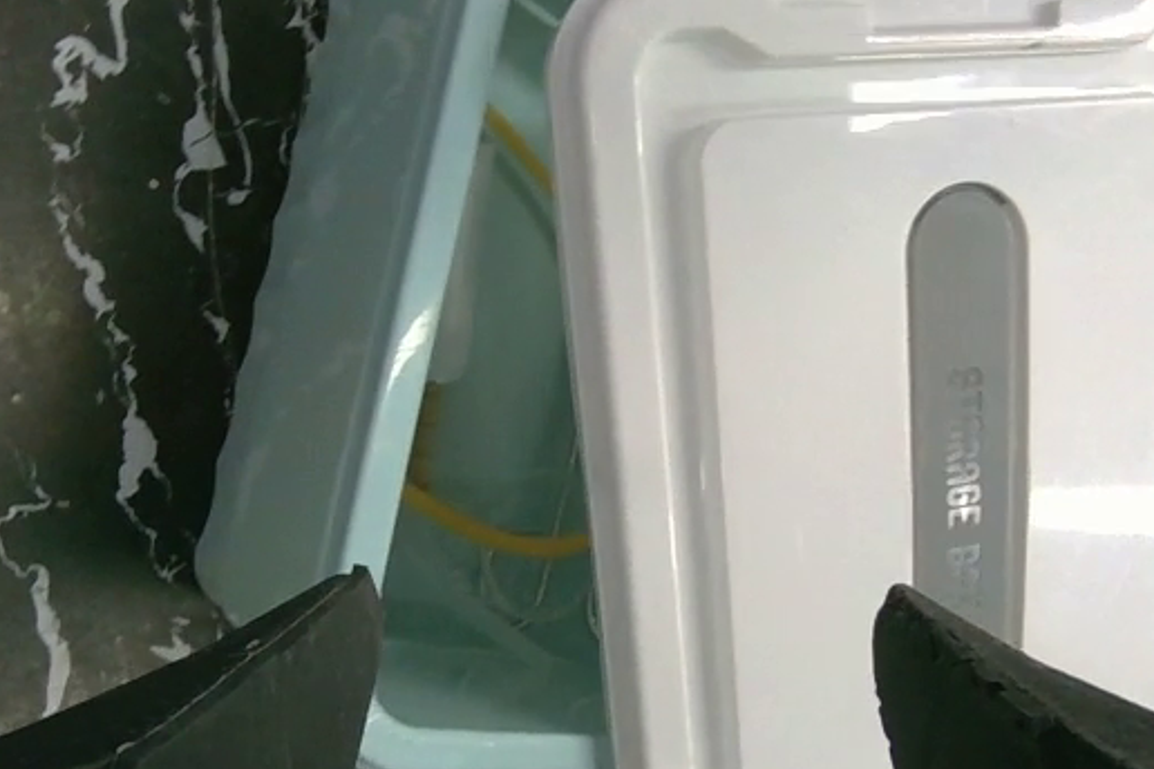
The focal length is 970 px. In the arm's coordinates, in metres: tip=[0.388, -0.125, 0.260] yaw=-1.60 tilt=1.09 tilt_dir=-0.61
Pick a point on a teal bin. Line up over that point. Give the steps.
Teal bin: at (403, 385)
Going straight down, the gripper lands at: (89, 505)
Gap right in the picture ≈ 0.022 m
Gap up in the picture ≈ 0.035 m
Picture right, in the arm's axes = (cos(yaw), sin(yaw)) = (cos(-1.60), sin(-1.60)) = (-0.029, -1.000)
Picture up, in the arm's axes = (-sin(yaw), cos(yaw)) = (1.000, -0.029)
Move = gap right × picture right + gap up × picture up = 0.022 × (-0.029, -1.000) + 0.035 × (1.000, -0.029) = (0.034, -0.023) m
Goal = tip + move = (0.388, -0.125) + (0.034, -0.023) = (0.422, -0.148) m
Distance to move = √(0.034² + (-0.023)²) = 0.041 m
Lined up to begin with (within 0.02 m)? 0.041 ≥ 0.02, so no
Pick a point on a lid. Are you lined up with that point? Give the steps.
Lid: at (918, 150)
Going straight down, the gripper lands at: (89, 505)
Gap right in the picture ≈ 0.133 m
Gap up in the picture ≈ 0.099 m
Picture right, in the arm's axes = (cos(yaw), sin(yaw)) = (cos(-1.60), sin(-1.60)) = (-0.029, -1.000)
Picture up, in the arm's axes = (-sin(yaw), cos(yaw)) = (1.000, -0.029)
Move = gap right × picture right + gap up × picture up = 0.133 × (-0.029, -1.000) + 0.099 × (1.000, -0.029) = (0.095, -0.136) m
Goal = tip + move = (0.388, -0.125) + (0.095, -0.136) = (0.483, -0.261) m
Distance to move = √(0.095² + (-0.136)²) = 0.166 m
Lined up (within 0.02 m)? 0.166 ≥ 0.02, so no
